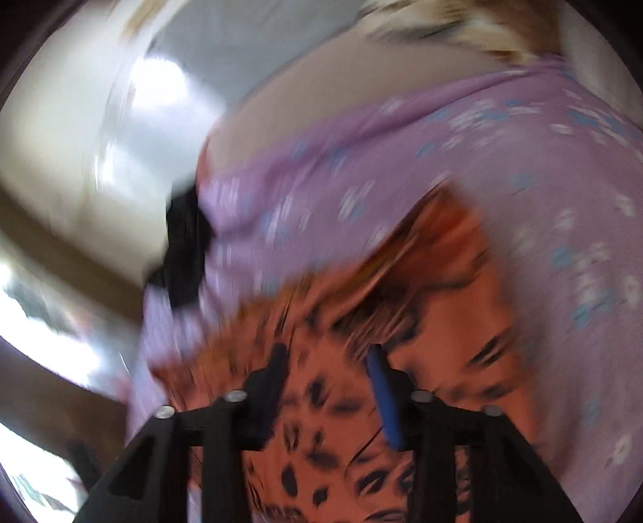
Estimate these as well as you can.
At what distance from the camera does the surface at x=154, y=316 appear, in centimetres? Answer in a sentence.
In camera coordinates, the surface at x=154, y=316 has a depth of 61.5 centimetres.
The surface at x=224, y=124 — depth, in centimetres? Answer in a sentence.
In camera coordinates, the surface at x=224, y=124 has a depth of 40.8 centimetres.
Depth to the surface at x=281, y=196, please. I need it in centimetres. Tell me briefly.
The depth of the surface at x=281, y=196 is 41.6 centimetres.
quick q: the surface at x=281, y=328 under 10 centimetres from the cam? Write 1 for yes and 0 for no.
0
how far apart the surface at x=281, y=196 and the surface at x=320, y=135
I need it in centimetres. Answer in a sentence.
The segment joining the surface at x=281, y=196 and the surface at x=320, y=135 has a length of 13.3 centimetres.
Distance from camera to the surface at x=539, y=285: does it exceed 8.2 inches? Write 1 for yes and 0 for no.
0
